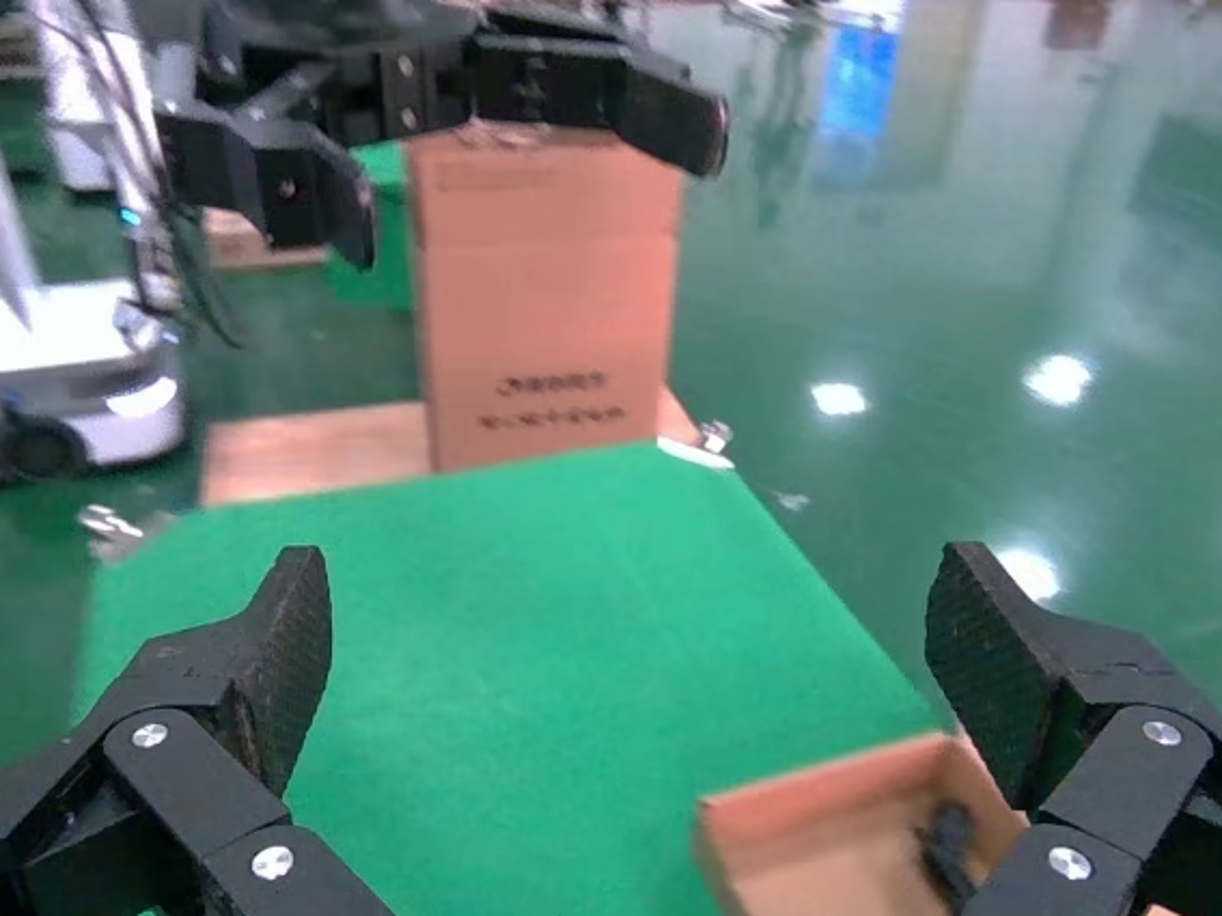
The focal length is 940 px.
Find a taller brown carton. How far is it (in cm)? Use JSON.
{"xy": [552, 214], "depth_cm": 130.0}
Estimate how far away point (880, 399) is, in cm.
212.1
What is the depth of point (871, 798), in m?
0.604
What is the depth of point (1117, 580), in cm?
163.3
